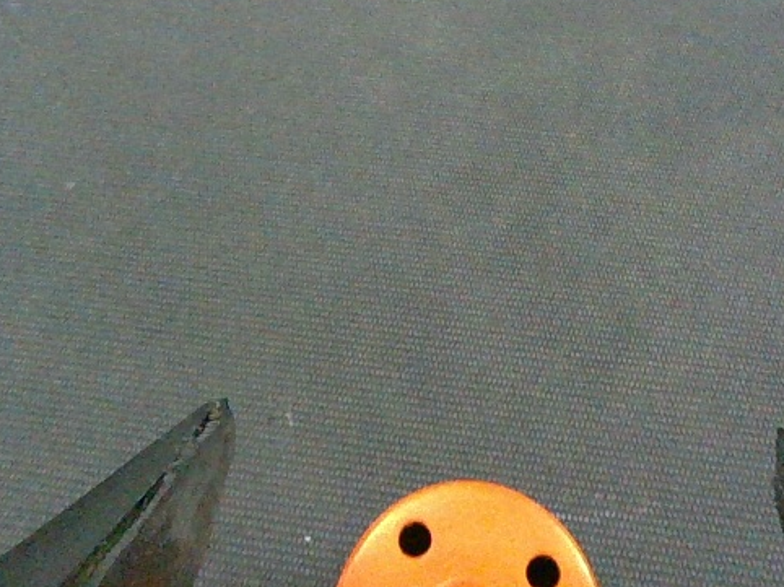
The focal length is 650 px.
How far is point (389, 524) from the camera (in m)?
0.112
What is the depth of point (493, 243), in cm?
22.7
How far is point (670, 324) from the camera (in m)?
0.210
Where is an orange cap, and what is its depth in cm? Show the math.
Pixel: (467, 552)
Endpoints: (352, 553), (583, 553)
Size in pixels = 583 - 352 = 231 px
Actual size: about 3.8 cm
Depth = focal length * actual size / size in pixels = 650 * 3.8 / 231 = 10.7 cm
